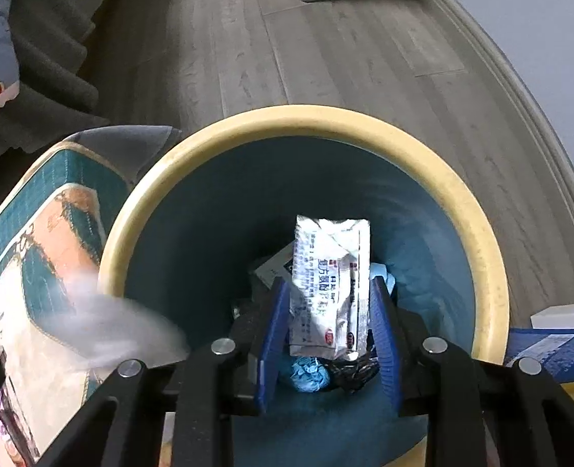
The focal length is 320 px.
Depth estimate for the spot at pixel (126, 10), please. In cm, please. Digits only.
72.4
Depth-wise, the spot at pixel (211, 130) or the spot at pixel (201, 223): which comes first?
spot at pixel (211, 130)
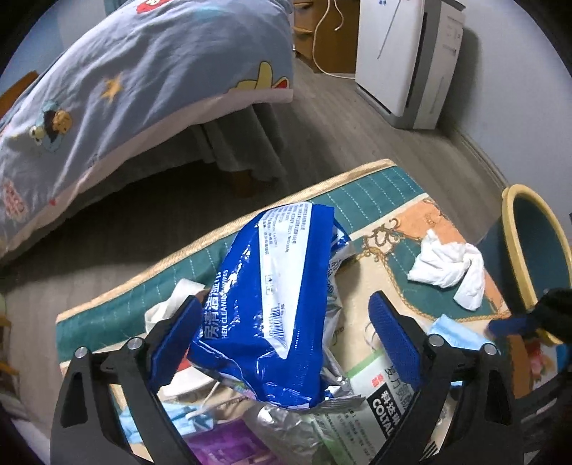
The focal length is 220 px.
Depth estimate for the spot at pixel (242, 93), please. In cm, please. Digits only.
22.9
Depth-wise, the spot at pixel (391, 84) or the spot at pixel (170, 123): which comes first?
spot at pixel (170, 123)
